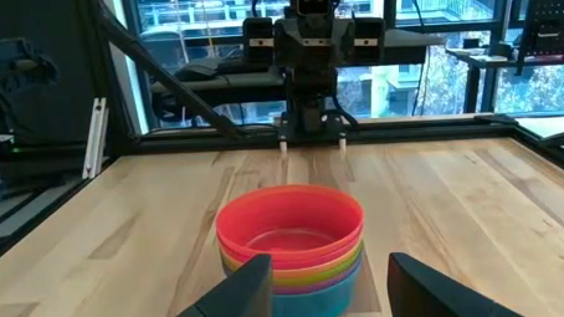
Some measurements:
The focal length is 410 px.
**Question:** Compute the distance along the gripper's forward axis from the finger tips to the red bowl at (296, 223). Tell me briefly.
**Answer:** About 25.2 centimetres along the axis.

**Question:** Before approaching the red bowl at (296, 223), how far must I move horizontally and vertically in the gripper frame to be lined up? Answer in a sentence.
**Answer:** It's 1.2 centimetres left and 9.7 centimetres down.

